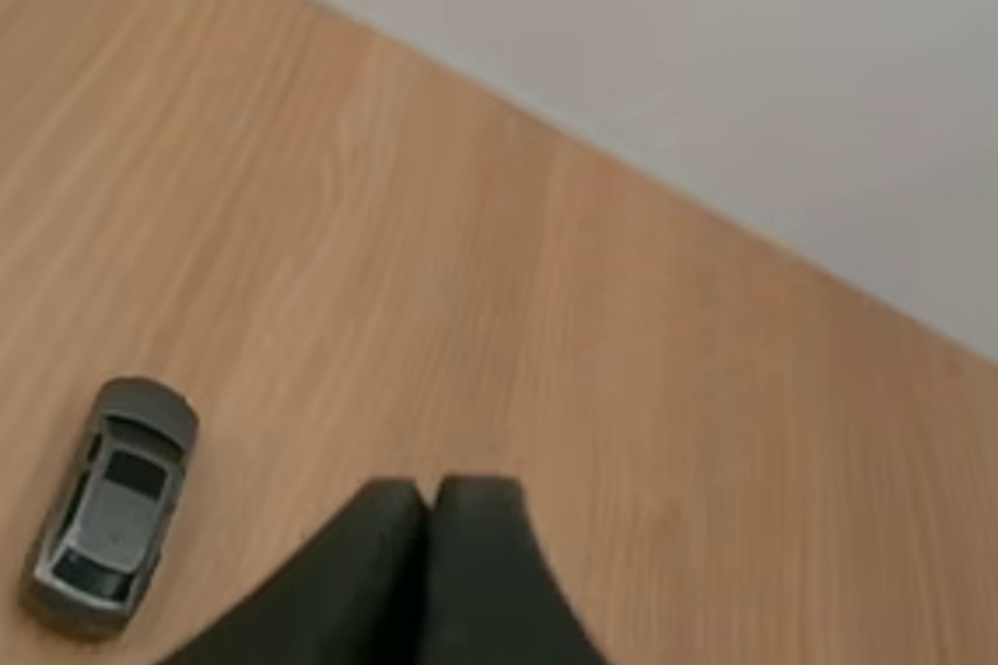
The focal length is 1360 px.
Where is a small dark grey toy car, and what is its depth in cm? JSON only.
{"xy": [89, 568], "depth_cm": 29.2}
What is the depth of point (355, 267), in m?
0.427
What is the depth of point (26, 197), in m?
0.376
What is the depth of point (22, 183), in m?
0.379
